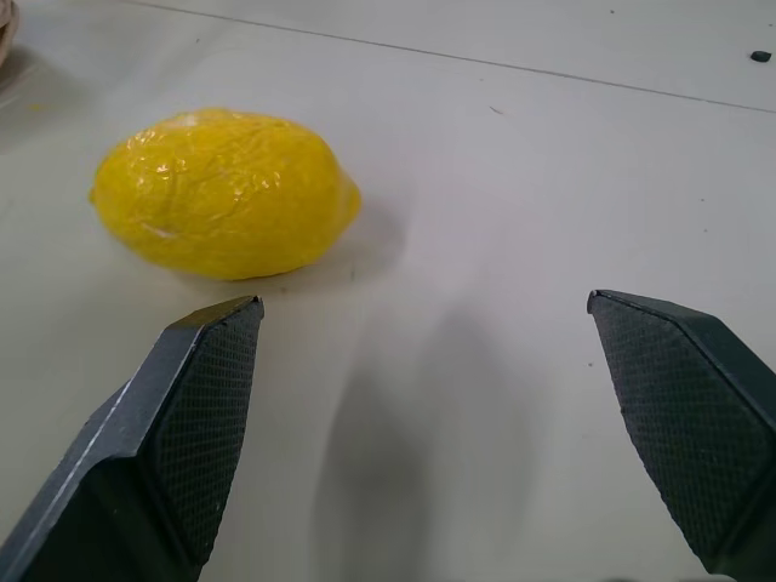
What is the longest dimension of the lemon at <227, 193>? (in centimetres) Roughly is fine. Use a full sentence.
The true length of the lemon at <227, 193>, not its pixel size, is 8 centimetres.
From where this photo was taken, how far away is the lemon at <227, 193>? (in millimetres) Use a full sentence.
Seen from the camera, the lemon at <227, 193> lies at a depth of 130 millimetres.
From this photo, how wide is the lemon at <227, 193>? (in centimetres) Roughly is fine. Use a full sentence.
The lemon at <227, 193> has a width of 5 centimetres.
